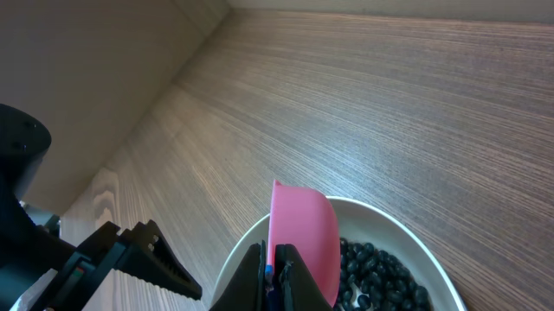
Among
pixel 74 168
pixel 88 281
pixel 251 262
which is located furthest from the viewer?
pixel 74 168

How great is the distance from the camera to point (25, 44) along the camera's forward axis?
23.86 inches

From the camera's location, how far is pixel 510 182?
0.735ft

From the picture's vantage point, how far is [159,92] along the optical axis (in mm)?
790

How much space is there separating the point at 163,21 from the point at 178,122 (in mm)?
296

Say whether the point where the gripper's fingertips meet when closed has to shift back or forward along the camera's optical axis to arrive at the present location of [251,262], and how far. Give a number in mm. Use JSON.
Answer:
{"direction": "back", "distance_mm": 18}

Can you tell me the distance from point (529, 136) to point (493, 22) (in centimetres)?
14.6

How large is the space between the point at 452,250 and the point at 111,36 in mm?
798

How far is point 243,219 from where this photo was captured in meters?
0.376

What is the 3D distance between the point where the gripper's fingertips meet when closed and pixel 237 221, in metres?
0.295

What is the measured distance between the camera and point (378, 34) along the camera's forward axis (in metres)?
0.396

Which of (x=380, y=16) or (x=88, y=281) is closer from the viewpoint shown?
(x=88, y=281)

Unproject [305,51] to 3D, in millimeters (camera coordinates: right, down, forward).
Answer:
(53, -178, 482)

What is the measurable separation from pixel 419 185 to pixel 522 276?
97 millimetres

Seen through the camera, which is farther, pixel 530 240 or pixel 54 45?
pixel 54 45

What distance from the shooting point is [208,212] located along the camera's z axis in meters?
0.425

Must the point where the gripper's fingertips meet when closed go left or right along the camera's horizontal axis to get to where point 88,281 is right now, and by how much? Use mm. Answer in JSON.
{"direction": "left", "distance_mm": 125}

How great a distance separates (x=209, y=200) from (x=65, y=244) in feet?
0.745

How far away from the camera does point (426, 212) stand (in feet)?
0.820

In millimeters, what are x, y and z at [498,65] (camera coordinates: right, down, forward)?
(222, -89, 275)

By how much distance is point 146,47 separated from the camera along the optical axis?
73.0 centimetres

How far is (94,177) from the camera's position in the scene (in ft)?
2.591

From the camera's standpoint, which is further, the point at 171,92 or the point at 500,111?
the point at 171,92

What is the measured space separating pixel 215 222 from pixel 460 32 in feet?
1.285

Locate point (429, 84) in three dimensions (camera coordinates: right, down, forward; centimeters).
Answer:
(17.3, -7.9, 31.0)

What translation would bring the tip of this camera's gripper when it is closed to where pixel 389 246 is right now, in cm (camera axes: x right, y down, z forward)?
(8.3, 3.1, 10.4)

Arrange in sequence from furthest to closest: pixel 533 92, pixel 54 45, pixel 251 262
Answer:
pixel 54 45 → pixel 533 92 → pixel 251 262
